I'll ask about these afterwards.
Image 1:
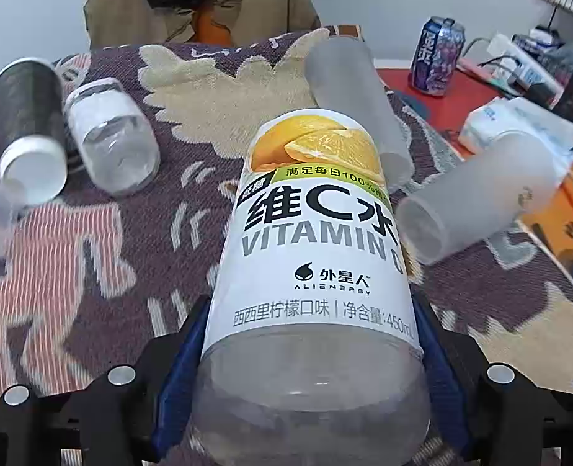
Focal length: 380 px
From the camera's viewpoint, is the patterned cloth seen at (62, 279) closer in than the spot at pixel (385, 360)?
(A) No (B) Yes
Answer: (A)
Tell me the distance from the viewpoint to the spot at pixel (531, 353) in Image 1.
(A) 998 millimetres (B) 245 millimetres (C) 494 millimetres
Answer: (B)
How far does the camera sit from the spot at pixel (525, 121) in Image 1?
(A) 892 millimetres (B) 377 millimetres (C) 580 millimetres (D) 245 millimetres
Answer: (B)
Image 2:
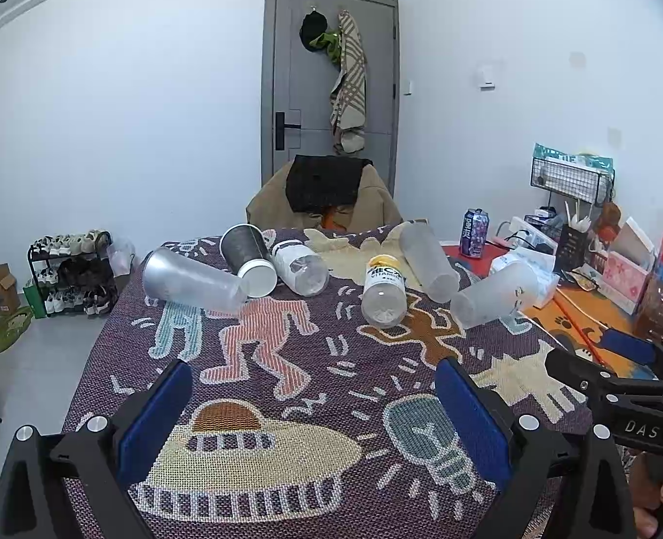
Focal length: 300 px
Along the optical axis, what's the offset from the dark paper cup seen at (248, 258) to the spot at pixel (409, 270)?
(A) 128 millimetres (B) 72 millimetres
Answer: (A)
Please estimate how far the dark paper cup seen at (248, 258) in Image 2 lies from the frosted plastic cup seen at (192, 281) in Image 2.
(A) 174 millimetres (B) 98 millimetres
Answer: (B)
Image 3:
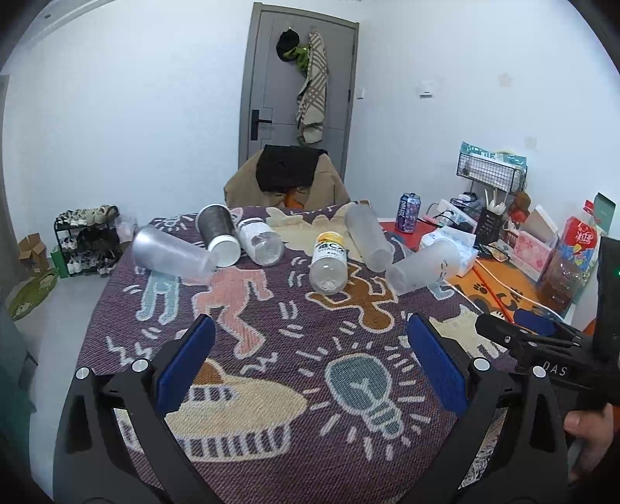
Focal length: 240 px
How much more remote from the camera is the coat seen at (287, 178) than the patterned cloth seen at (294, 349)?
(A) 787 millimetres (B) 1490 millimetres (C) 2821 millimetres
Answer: (A)
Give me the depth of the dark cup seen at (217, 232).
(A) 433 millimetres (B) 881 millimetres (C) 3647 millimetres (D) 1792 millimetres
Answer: (A)
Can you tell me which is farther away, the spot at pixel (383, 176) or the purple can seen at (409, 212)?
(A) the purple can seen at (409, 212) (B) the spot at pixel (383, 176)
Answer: (B)
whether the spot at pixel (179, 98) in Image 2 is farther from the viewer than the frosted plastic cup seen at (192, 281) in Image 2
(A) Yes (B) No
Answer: (A)
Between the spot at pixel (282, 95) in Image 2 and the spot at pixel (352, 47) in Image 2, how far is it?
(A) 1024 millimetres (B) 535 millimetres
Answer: (B)
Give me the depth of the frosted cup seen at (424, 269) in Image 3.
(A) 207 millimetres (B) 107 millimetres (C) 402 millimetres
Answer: (C)
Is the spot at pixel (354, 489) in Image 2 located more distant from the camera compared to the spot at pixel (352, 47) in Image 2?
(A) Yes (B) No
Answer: (B)
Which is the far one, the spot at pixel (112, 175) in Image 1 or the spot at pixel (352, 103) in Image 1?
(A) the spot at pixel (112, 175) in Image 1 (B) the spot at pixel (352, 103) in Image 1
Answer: (B)
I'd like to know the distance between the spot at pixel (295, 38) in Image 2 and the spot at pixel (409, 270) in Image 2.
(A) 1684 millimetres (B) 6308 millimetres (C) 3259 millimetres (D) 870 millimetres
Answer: (A)
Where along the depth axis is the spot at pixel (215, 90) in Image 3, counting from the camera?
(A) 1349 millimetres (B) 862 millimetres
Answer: (A)
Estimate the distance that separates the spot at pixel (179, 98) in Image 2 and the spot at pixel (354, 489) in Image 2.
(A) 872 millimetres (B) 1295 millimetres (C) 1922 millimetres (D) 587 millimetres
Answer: (C)
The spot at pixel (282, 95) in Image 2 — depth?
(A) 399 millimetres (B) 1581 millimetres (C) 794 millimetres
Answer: (B)
